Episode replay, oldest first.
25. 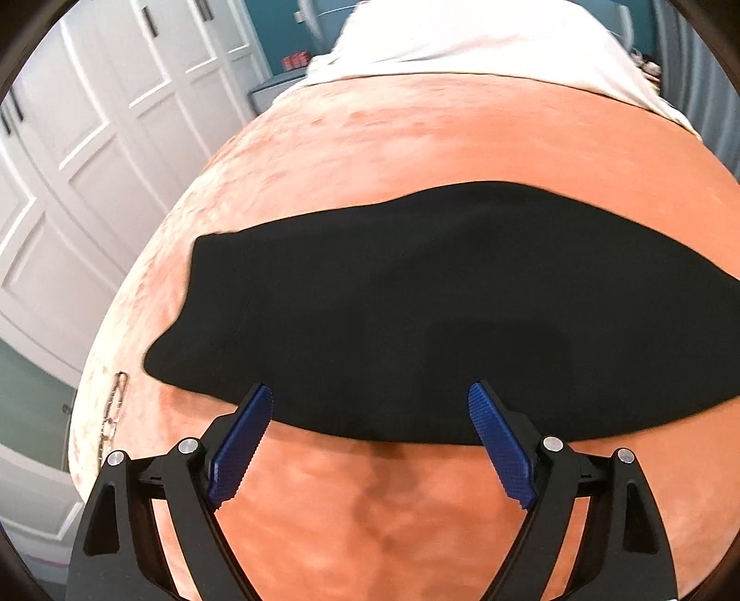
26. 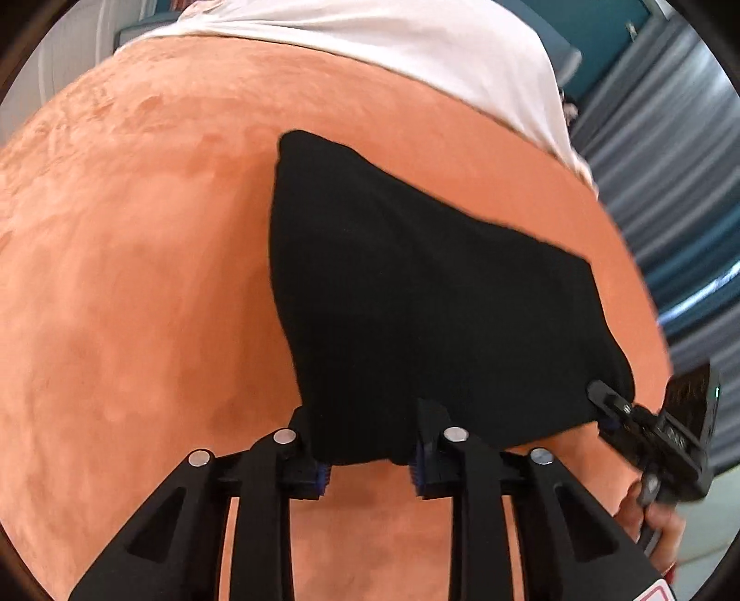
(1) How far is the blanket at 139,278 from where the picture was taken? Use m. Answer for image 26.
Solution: about 0.142 m
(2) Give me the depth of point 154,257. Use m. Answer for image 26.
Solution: about 0.152 m
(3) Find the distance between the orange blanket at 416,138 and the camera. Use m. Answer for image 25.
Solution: about 0.333 m
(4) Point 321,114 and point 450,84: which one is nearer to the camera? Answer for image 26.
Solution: point 321,114
